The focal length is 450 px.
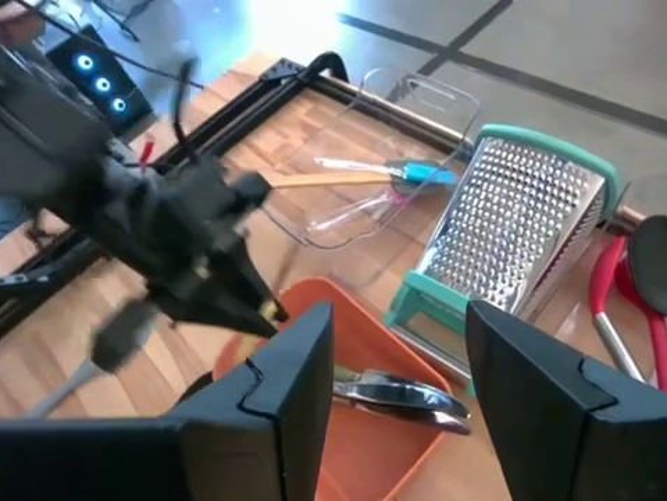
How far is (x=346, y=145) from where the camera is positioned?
66.7 cm

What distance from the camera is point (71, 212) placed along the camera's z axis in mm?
303

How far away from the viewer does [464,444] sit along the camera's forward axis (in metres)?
0.409

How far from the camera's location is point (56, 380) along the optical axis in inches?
22.66

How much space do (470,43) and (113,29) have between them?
7.764 ft

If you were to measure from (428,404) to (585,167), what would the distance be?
0.261 metres

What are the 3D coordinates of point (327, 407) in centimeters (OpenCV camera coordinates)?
(-0.1, 3.2, 9.3)

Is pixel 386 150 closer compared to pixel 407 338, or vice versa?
pixel 407 338

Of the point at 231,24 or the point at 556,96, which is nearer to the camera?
the point at 556,96

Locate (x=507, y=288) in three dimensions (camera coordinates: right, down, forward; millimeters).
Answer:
(154, 34, 389)

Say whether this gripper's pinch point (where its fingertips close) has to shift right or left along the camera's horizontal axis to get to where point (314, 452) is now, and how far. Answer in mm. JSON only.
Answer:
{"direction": "left", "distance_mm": 22}

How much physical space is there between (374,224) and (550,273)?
0.234m

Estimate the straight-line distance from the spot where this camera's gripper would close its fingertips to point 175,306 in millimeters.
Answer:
245

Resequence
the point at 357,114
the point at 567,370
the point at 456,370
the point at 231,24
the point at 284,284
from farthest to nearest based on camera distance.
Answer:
the point at 231,24 > the point at 357,114 > the point at 284,284 > the point at 456,370 > the point at 567,370

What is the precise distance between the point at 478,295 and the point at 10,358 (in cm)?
59.9

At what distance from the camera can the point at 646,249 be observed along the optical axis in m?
0.394

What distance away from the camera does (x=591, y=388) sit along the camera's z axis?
2.46 inches

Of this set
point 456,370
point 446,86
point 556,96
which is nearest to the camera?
point 456,370

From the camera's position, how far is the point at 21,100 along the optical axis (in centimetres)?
25.2

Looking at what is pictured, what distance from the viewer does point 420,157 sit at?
2.015 feet

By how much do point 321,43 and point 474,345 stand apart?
2.563 m

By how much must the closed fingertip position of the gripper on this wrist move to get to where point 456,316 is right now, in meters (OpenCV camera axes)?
(0.101, 0.046, 0.322)

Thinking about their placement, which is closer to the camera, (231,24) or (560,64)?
(560,64)

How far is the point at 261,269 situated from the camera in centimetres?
58.4

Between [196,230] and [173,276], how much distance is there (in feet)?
0.124

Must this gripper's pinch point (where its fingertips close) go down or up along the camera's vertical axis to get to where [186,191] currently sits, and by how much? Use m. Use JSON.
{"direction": "up", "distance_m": 0.055}

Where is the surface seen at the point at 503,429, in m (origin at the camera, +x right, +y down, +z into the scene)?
(0.032, 0.034, 0.084)
